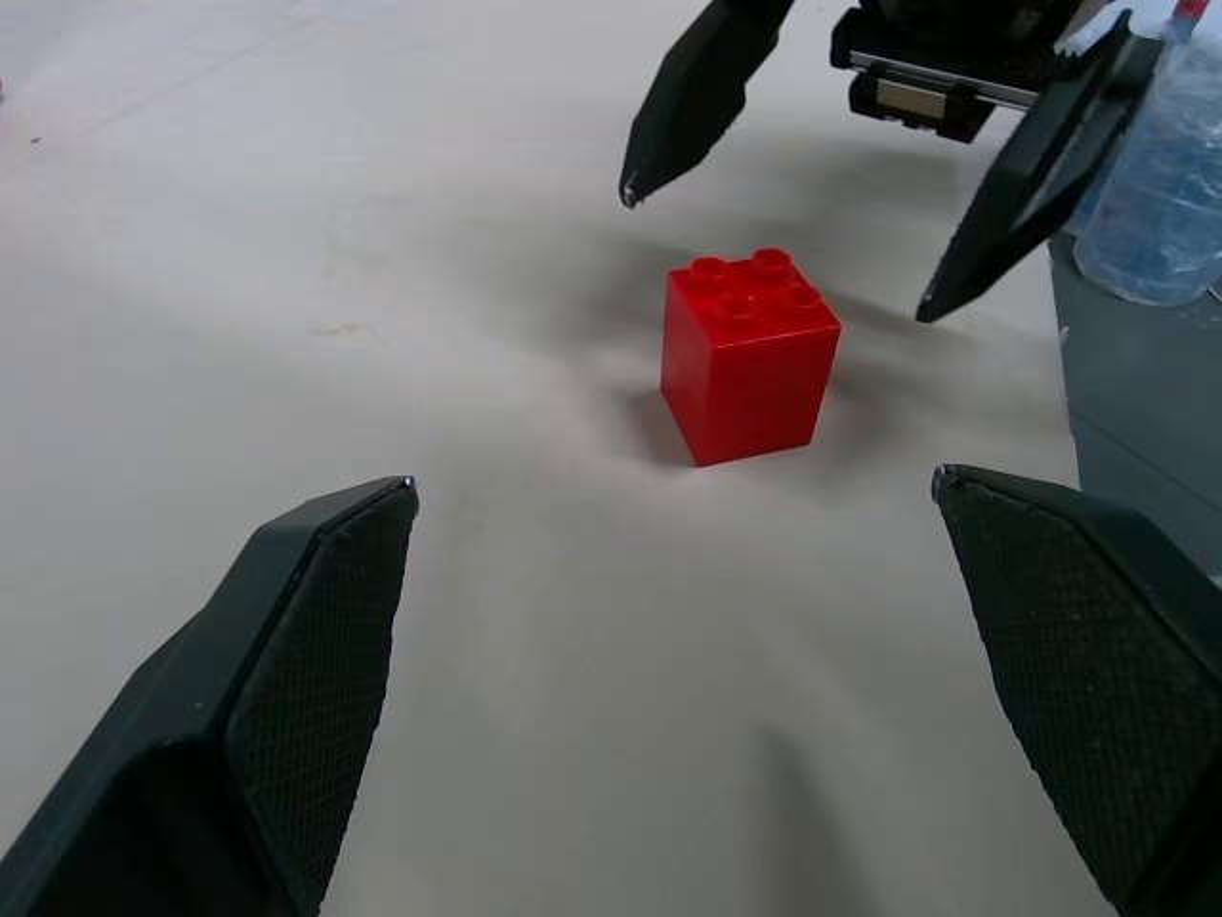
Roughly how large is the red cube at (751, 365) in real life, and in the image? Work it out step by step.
Physical size ≈ 4.6 cm
Opposite edges: (737, 262), (763, 452)
Size in pixels = √((763 − 737)² + (452 − 262)²) = 192 px
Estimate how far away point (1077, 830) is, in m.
0.07
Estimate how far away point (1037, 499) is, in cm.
8.1
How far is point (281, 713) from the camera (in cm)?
6.4
